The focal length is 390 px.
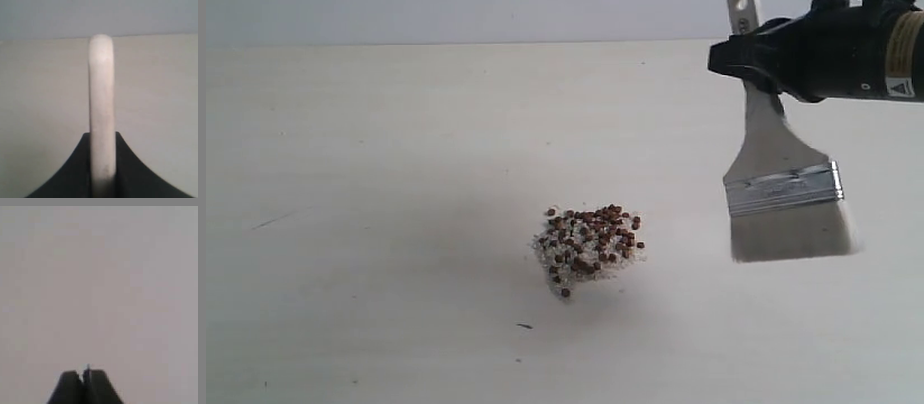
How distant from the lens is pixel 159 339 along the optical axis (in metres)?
0.692

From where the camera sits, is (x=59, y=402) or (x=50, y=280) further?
(x=50, y=280)

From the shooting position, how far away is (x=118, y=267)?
0.647 metres

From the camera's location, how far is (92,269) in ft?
2.101

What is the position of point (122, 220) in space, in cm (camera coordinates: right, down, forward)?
(3.8, -13.5, 63.1)

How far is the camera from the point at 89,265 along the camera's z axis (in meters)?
0.637

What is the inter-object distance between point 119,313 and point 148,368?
0.115 meters

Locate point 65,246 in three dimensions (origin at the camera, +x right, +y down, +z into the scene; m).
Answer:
(-0.054, -0.094, 0.623)

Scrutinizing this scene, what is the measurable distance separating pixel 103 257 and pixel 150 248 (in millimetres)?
80

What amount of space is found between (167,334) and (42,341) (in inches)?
8.55

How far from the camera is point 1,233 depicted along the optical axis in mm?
603

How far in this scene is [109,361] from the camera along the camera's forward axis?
681 millimetres

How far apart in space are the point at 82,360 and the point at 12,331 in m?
0.128

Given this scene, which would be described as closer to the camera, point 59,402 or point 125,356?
point 59,402

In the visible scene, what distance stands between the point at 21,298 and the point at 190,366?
0.322 meters

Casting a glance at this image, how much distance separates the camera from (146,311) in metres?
0.677

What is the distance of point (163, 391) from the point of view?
0.715 metres

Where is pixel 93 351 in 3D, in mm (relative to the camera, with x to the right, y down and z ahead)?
(-9, 80, 672)

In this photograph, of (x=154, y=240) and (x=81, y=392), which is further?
(x=154, y=240)

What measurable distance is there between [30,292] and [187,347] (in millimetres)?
291

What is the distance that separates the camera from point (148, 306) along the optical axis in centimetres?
67.4
